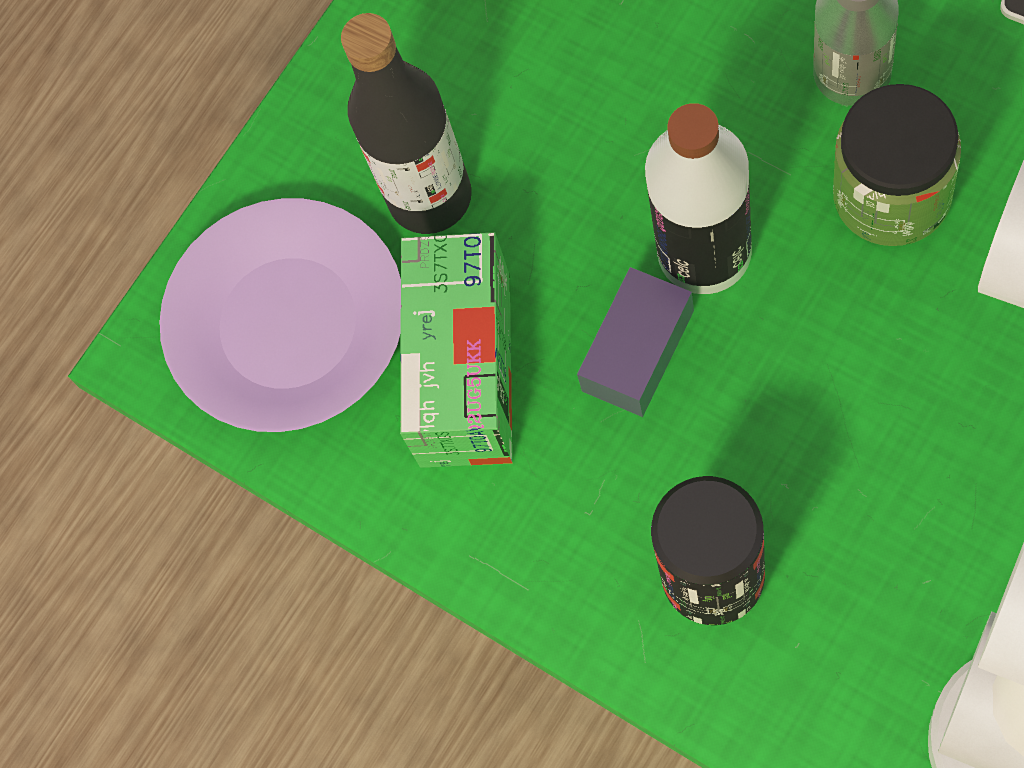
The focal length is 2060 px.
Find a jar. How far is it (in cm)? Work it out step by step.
Location: (896, 165)
Opposite edges: (835, 154), (956, 175)
Apparent size = sqrt((956 - 835)**2 + (175 - 154)**2) = 123 px
Physical size ~ 7.7 cm
Distance from the camera = focal length * physical size / apparent size = 2060 * 7.7 / 123 = 129.0 cm
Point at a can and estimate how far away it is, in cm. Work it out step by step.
Location: (709, 549)
Opposite edges: (655, 552), (763, 548)
Apparent size = sqrt((763 - 655)**2 + (552 - 548)**2) = 108 px
Physical size ~ 6.4 cm
Distance from the camera = focal length * physical size / apparent size = 2060 * 6.4 / 108 = 122.1 cm
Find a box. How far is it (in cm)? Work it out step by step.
Location: (455, 350)
Opposite edges: (453, 235), (456, 465)
Apparent size = sqrt((456 - 453)**2 + (465 - 235)**2) = 230 px
Physical size ~ 15.2 cm
Distance from the camera = focal length * physical size / apparent size = 2060 * 15.2 / 230 = 136.1 cm
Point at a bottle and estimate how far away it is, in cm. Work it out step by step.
Location: (700, 201)
Opposite edges: (649, 200), (749, 196)
Apparent size = sqrt((749 - 649)**2 + (200 - 196)**2) = 100 px
Physical size ~ 6.2 cm
Distance from the camera = focal length * physical size / apparent size = 2060 * 6.2 / 100 = 127.7 cm
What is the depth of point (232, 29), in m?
2.294
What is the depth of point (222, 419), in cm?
137.2
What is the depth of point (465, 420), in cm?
129.2
